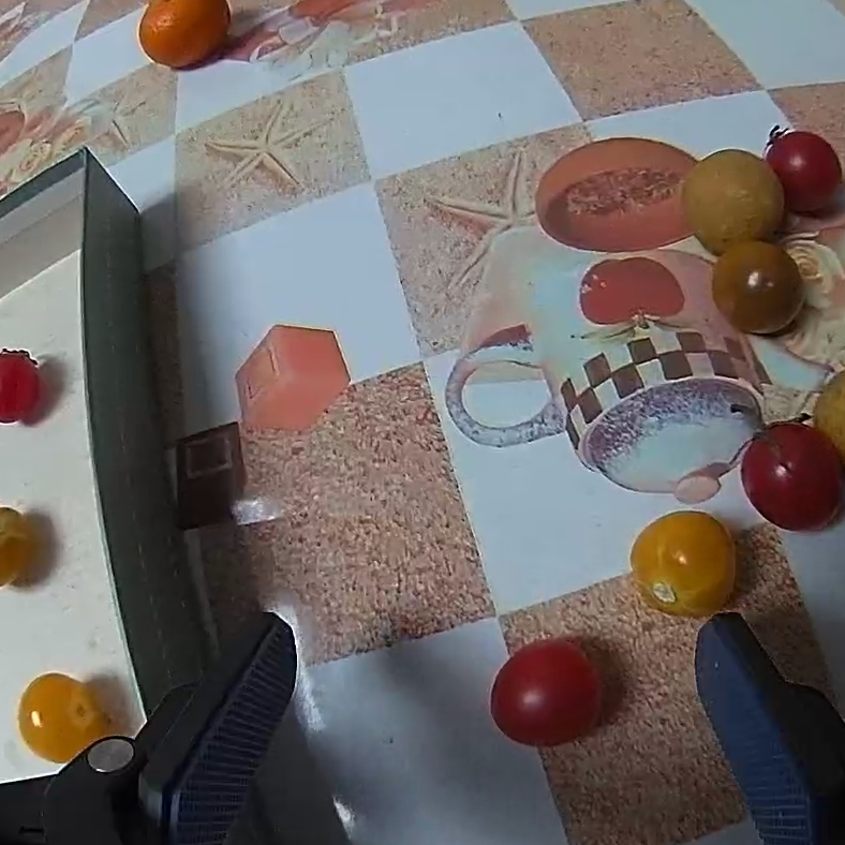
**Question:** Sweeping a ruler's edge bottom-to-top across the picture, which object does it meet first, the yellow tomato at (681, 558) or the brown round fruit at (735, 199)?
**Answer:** The yellow tomato

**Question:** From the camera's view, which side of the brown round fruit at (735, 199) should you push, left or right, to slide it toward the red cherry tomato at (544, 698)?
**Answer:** Right

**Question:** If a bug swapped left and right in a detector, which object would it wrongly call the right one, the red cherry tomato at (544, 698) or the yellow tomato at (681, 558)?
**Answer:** The red cherry tomato

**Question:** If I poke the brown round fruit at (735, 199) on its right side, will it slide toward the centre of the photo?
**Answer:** Yes

